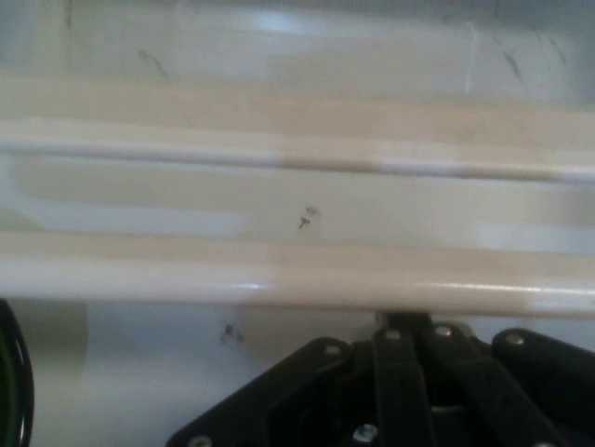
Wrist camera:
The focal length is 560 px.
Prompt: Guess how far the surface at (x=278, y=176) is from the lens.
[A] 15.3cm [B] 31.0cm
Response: [B]

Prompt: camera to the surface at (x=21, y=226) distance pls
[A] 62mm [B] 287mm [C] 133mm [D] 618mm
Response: [B]

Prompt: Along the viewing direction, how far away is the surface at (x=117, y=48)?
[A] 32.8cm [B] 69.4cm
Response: [A]

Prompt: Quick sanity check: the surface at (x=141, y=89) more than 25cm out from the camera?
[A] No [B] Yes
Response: [A]

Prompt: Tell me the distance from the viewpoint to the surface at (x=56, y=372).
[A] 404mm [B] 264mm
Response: [B]

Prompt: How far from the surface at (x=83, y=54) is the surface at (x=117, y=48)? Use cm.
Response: 1.9cm

